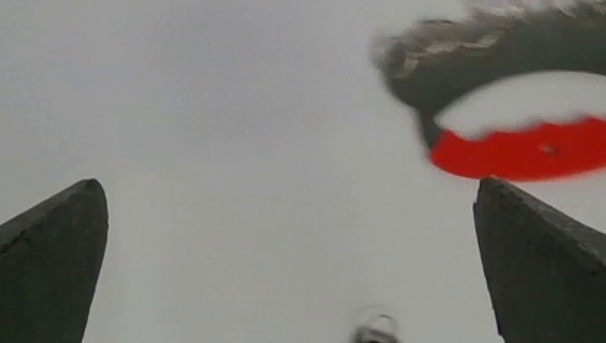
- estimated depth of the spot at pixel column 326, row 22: 35 centimeters
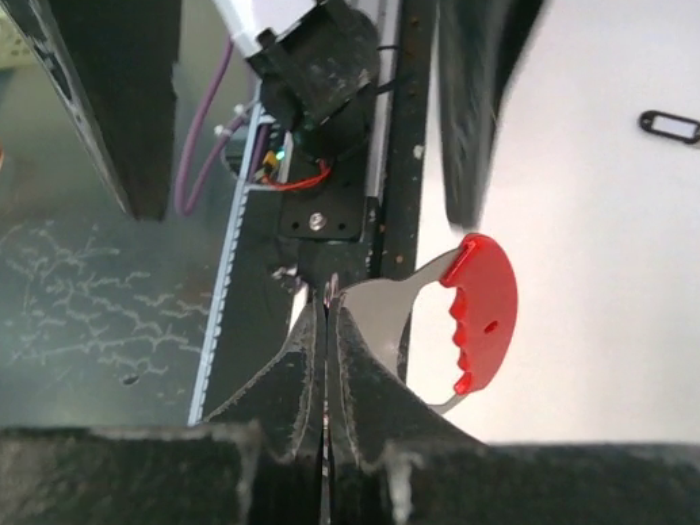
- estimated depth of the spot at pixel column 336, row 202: 49 centimeters
